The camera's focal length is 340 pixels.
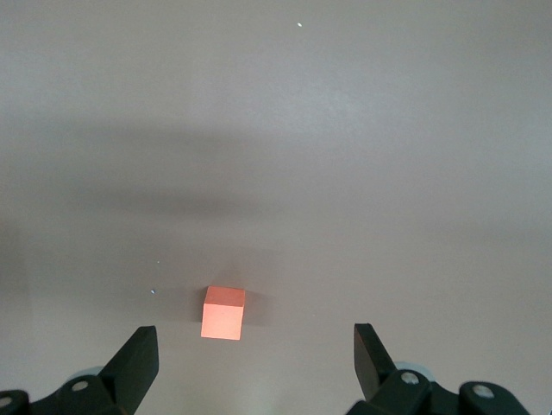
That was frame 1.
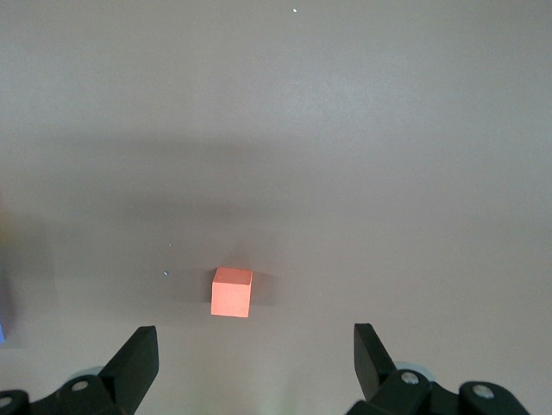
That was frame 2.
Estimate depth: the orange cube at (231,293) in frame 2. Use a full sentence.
The distance from the camera to the orange cube at (231,293) in frame 2 is 54.5cm.
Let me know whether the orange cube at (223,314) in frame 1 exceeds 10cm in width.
no
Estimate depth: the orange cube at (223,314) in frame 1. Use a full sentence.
The camera sees the orange cube at (223,314) in frame 1 at a depth of 51.9cm.
